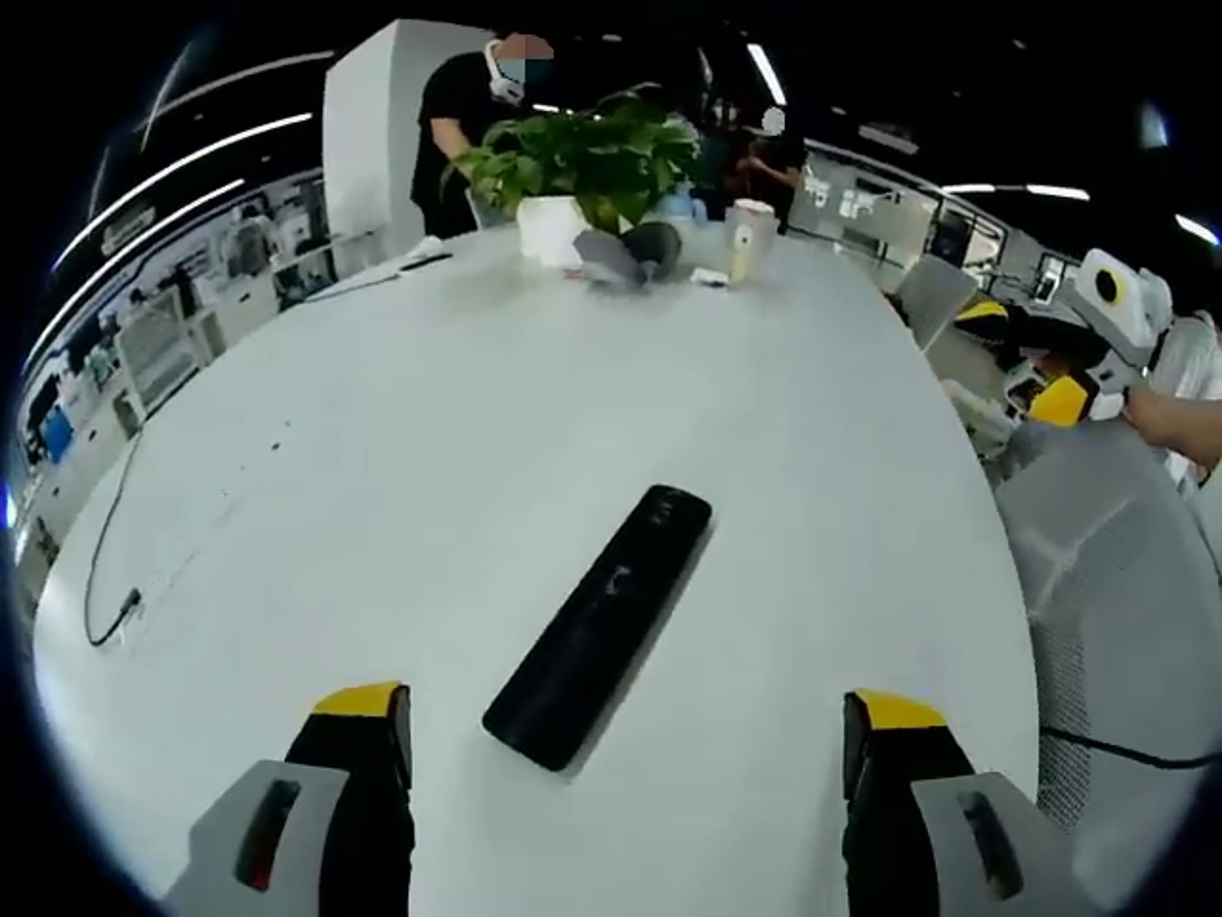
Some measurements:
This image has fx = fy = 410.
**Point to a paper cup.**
(751, 237)

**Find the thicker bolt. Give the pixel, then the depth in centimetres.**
Not in view.

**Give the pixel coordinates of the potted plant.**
(583, 161)

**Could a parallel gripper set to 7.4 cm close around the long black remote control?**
Yes.

